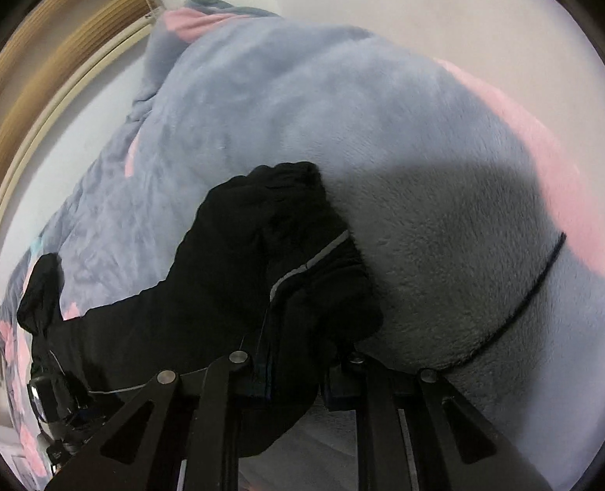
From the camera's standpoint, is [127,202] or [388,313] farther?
[127,202]

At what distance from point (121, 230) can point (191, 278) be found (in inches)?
13.72

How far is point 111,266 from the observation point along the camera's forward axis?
330mm

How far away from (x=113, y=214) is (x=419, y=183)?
1.675 feet

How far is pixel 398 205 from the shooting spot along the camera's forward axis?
3.55 inches

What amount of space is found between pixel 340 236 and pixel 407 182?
37 millimetres

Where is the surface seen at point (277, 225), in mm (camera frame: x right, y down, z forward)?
(-12, -9, 109)

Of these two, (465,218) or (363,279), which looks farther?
(363,279)

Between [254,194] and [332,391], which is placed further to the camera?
[254,194]

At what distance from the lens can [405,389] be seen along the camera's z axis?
0.064 m

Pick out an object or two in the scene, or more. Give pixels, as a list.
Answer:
- thin black cord (533, 294)
- jacket (268, 255)

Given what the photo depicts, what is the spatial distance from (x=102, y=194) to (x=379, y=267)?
610 mm

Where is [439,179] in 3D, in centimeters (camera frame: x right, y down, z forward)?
(5.3, -2.6, 7.9)

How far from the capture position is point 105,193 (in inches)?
15.85

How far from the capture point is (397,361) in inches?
3.47

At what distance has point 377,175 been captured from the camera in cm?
9.6

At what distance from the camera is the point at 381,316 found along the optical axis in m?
0.092

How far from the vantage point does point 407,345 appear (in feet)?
0.284
